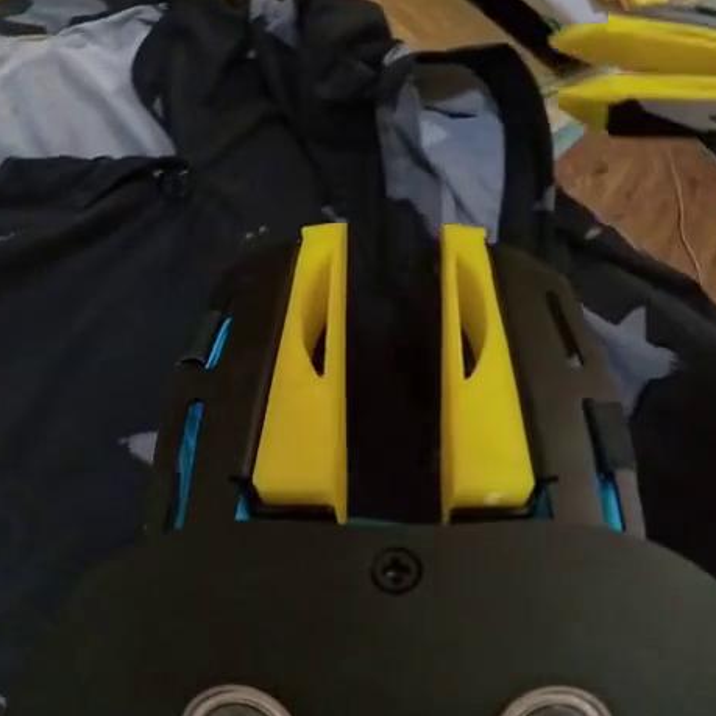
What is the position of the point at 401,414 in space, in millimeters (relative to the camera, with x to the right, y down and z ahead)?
(21, 28, 220)

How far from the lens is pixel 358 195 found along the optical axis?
0.22m

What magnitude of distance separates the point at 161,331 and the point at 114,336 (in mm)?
22

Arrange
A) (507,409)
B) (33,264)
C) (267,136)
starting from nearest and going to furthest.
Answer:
(507,409) < (33,264) < (267,136)

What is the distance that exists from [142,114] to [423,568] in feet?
0.87

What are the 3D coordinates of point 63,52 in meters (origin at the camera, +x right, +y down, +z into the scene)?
(-0.196, -0.172, 0.197)

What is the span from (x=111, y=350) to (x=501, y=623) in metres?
0.19

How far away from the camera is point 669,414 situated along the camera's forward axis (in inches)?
9.02

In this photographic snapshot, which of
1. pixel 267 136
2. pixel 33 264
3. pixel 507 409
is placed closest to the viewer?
pixel 507 409

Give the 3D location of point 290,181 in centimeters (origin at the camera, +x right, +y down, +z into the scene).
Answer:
(-3.6, -8.9, 21.3)

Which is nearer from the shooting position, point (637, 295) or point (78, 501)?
point (78, 501)

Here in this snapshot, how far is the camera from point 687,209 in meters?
1.12

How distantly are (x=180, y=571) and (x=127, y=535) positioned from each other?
0.502ft

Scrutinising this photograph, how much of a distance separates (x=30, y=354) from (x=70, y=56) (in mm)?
183

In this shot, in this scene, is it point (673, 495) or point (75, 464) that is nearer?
point (75, 464)

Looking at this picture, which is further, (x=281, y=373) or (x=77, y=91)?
(x=77, y=91)

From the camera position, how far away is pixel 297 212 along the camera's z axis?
21.3 cm

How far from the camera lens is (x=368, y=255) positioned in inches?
8.65

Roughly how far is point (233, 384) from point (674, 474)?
262mm

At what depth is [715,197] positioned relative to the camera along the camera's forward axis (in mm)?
1183

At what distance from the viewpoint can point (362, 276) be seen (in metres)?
0.22

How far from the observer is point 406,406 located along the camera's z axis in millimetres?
220

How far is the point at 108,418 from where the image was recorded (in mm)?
180
